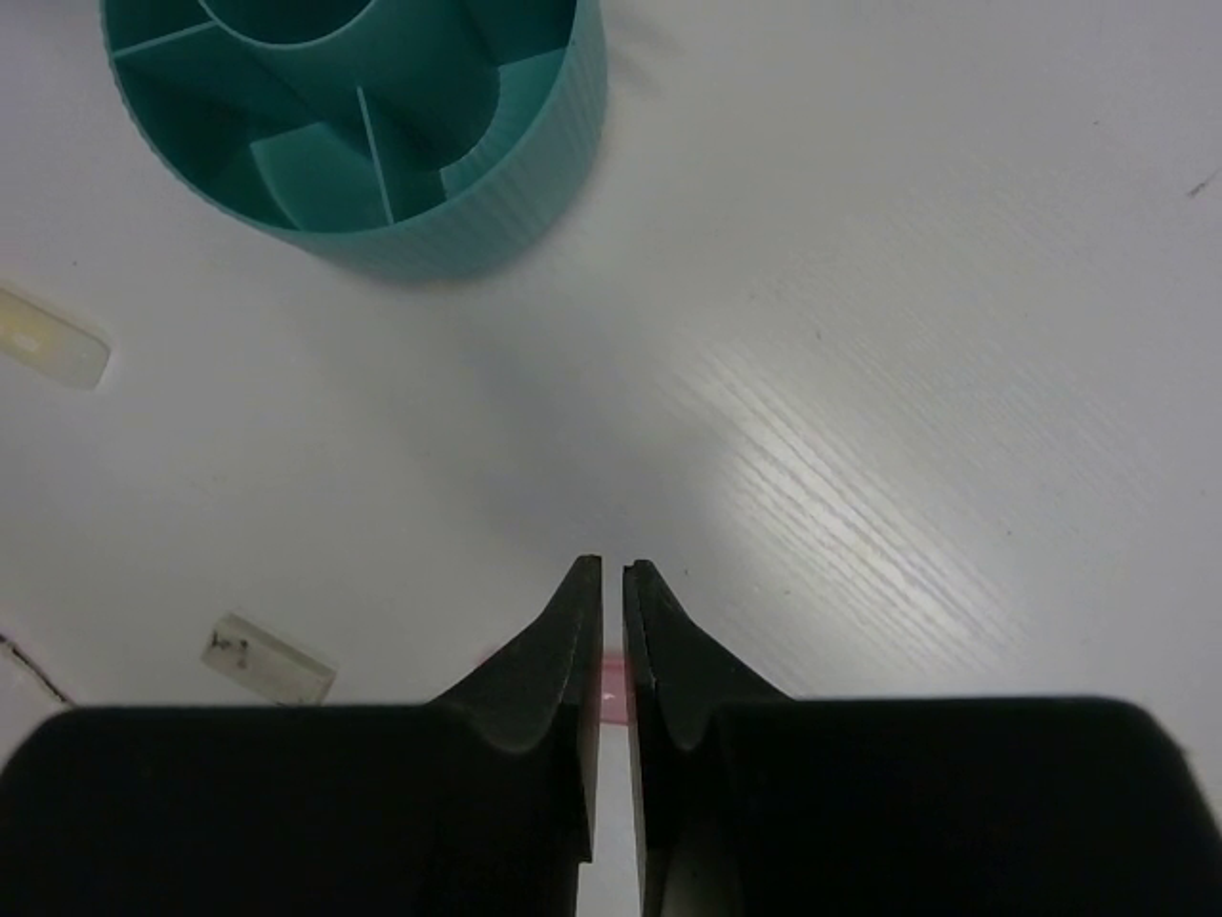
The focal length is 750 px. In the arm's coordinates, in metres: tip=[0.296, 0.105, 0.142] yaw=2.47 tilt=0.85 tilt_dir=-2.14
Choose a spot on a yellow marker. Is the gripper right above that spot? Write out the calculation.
Yellow marker: pixel (35, 335)
Spot straight below the gripper: (659, 516)
Gap right in the picture ≈ -0.275 m
Gap up in the picture ≈ 0.078 m
Picture right, in the arm's axes = (cos(yaw), sin(yaw)) = (cos(2.47), sin(2.47)) = (-0.783, 0.622)
Picture up, in the arm's axes = (-sin(yaw), cos(yaw)) = (-0.622, -0.783)
Move = gap right × picture right + gap up × picture up = -0.275 × (-0.783, 0.622) + 0.078 × (-0.622, -0.783) = (0.167, -0.232) m
New position = tip + move = (0.296, 0.105) + (0.167, -0.232) = (0.463, -0.127) m
Distance to move = √(0.167² + (-0.232)²) = 0.286 m
Lined up (within 0.02 m)? 0.286 ≥ 0.02, so no
